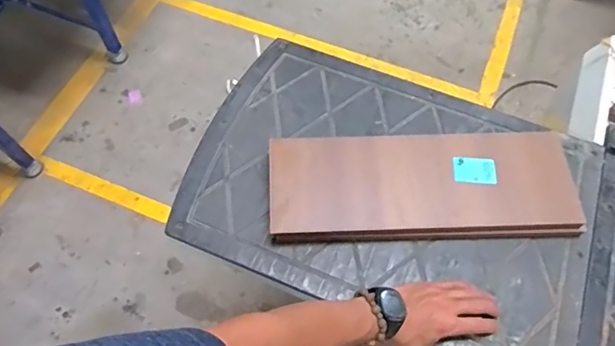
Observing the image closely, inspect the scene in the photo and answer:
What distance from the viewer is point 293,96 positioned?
794mm

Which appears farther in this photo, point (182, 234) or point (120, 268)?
point (120, 268)

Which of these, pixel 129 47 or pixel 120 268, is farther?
pixel 129 47

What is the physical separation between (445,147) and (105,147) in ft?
4.20

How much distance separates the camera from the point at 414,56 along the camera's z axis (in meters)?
1.85

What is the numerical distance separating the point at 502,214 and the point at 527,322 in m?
0.15

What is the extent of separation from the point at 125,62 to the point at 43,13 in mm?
303

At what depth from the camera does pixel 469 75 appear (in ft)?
5.89

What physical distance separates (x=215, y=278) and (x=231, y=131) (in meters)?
0.77

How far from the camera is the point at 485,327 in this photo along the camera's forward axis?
0.61 meters

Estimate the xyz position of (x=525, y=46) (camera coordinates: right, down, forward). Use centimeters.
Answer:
(84.8, -49.1, 185.5)

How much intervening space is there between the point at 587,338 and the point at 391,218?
0.29 m

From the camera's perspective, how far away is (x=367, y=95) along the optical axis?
2.598 ft

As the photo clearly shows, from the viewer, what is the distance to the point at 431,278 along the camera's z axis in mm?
658

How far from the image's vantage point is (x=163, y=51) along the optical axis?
1.81 m

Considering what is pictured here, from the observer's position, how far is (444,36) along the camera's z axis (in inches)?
74.30

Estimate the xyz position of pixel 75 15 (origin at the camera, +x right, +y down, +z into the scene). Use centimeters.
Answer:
(-83.7, -56.5, 172.0)

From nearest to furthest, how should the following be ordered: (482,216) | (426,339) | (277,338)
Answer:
(277,338), (426,339), (482,216)

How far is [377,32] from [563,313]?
1459mm

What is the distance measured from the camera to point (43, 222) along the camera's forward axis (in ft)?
4.88

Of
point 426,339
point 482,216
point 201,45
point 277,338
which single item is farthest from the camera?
point 201,45

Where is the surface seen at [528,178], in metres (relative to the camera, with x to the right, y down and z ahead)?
(0.324, 0.008, 0.701)

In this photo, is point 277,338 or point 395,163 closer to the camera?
point 277,338
